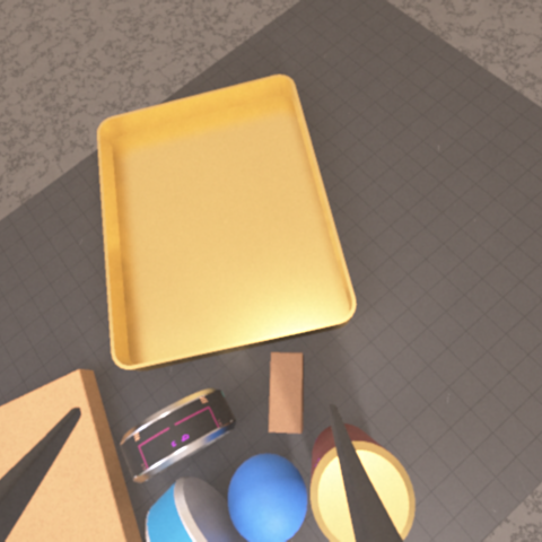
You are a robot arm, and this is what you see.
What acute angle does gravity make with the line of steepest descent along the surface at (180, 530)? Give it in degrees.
68

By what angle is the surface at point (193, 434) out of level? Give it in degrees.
29

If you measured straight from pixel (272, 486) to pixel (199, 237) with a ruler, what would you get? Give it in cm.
23.6

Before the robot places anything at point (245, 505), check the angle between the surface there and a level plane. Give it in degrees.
25

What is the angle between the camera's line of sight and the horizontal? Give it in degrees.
71

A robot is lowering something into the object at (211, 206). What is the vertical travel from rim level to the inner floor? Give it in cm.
2.7

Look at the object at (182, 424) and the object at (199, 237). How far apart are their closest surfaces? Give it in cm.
3.1

